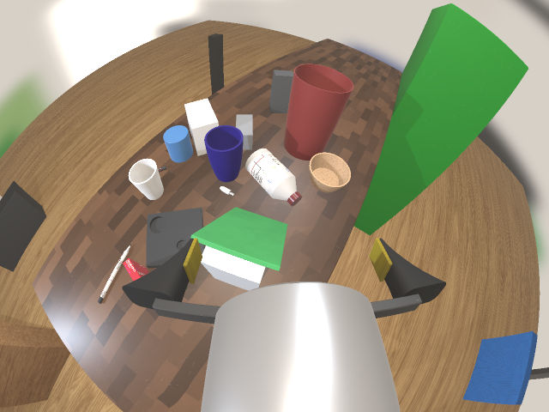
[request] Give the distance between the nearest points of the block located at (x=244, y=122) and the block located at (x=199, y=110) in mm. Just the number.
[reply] 37
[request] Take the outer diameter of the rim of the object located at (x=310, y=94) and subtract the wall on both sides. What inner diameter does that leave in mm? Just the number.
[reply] 124
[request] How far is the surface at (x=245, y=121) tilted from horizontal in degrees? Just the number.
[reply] 0
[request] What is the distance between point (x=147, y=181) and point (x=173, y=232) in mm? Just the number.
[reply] 113
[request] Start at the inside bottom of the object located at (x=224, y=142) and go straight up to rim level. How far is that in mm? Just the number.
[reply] 108
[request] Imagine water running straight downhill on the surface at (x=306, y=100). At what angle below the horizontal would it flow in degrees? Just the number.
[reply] 88
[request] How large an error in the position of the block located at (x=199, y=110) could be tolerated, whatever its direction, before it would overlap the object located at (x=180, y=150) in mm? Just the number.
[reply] 7
